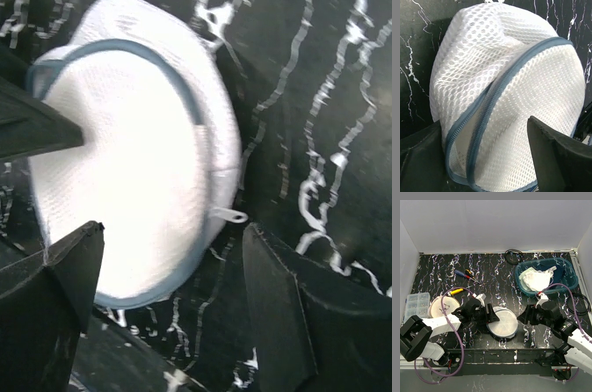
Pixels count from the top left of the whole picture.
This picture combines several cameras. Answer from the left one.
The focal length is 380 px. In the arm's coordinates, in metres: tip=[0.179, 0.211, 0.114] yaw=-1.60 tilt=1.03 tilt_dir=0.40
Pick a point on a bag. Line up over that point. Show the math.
Bag: at (125, 172)
Spot straight below the gripper: (271, 216)
Error right in the picture ≈ -0.066 m
Error up in the picture ≈ 0.027 m
Picture right, in the arm's axes = (cos(yaw), sin(yaw)) = (cos(-1.60), sin(-1.60)) = (-0.029, -1.000)
Picture up, in the arm's axes = (-sin(yaw), cos(yaw)) = (1.000, -0.029)
Move = error right × picture right + error up × picture up = -0.066 × (-0.029, -1.000) + 0.027 × (1.000, -0.029) = (0.029, 0.065) m
New position = tip + move = (0.179, 0.211) + (0.029, 0.065) = (0.208, 0.276) m
Length of the move = √(0.029² + 0.065²) = 0.071 m
Already lined up (within 0.02 m)? 0.071 ≥ 0.02, so no
